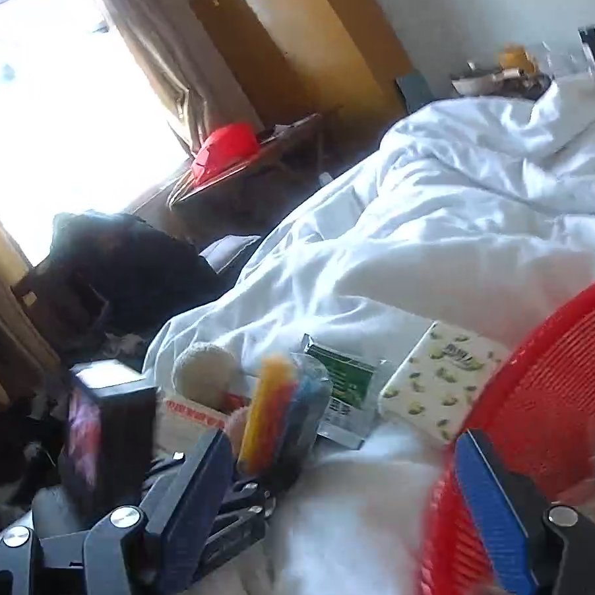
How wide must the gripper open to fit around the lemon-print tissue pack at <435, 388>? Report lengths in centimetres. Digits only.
5.4
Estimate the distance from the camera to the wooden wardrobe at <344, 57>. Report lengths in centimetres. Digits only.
182.2
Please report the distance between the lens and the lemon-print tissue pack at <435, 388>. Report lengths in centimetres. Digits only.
25.6
